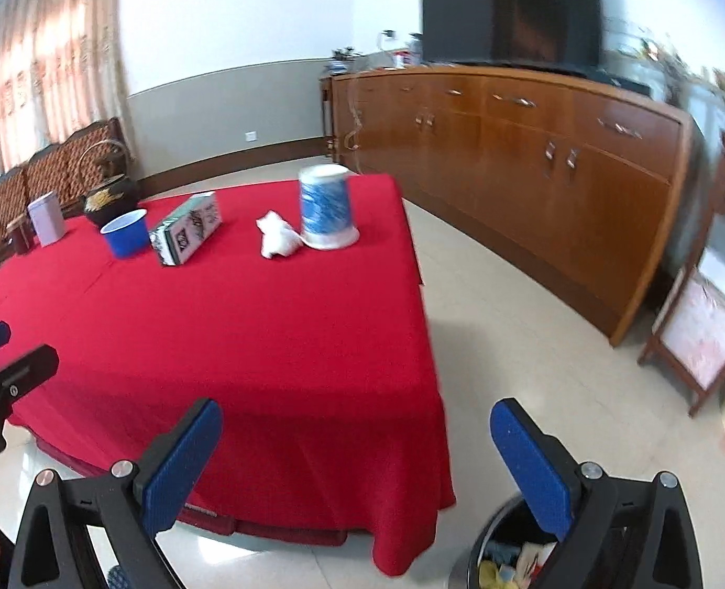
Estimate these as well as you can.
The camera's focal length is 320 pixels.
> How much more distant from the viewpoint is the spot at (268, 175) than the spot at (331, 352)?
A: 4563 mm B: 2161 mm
B
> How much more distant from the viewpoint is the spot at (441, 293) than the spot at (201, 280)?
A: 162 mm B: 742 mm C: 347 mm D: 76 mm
B
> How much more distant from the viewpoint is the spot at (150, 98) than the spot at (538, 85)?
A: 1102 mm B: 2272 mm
A
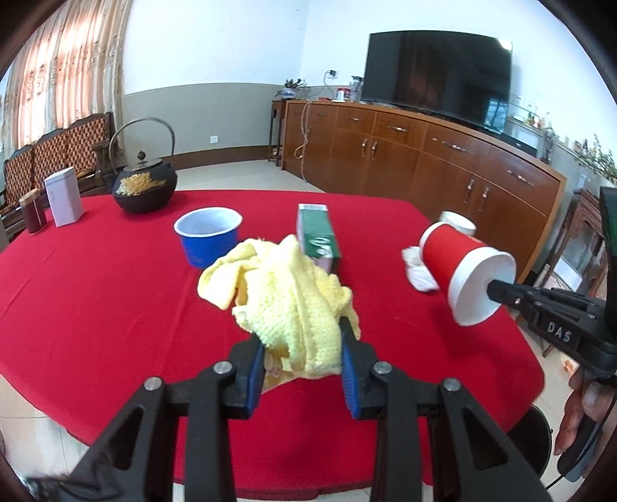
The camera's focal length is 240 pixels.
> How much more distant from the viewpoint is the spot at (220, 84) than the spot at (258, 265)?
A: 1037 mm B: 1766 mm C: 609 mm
B
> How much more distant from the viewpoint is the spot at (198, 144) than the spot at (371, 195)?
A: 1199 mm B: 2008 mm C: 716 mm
C
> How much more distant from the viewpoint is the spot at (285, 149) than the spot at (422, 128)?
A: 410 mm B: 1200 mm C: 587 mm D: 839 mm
B
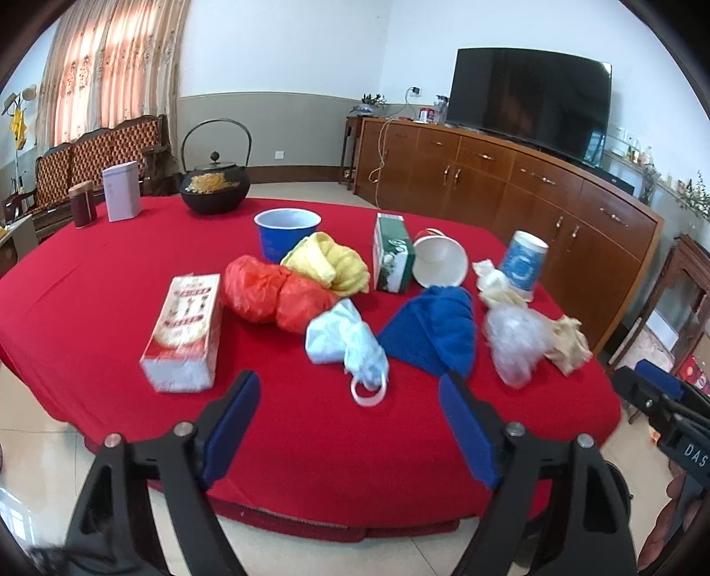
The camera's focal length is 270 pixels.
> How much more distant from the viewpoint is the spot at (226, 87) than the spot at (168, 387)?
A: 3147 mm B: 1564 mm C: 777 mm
B
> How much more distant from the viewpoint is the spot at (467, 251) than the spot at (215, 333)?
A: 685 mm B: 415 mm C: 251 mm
C
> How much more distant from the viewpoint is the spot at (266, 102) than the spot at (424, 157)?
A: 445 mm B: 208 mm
A
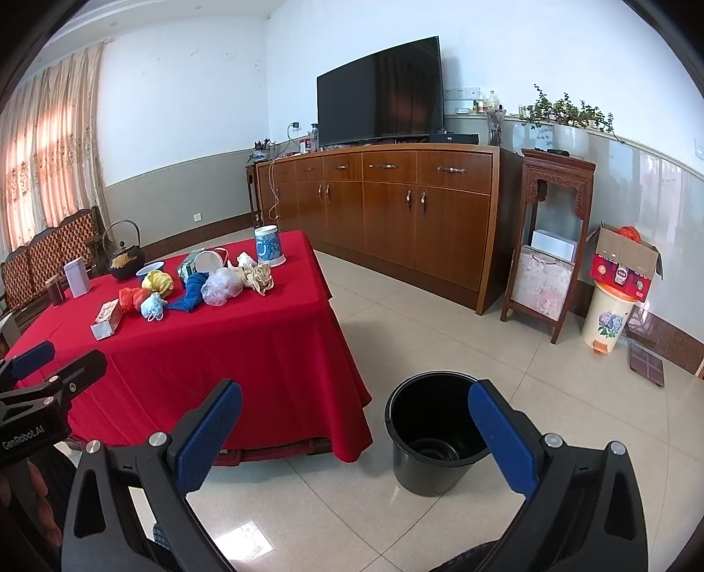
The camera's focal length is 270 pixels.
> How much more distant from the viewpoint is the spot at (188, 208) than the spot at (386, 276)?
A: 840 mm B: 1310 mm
A
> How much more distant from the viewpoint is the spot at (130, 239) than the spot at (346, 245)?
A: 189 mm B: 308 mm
B
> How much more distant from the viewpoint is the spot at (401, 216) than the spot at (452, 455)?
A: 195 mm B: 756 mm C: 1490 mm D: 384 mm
B
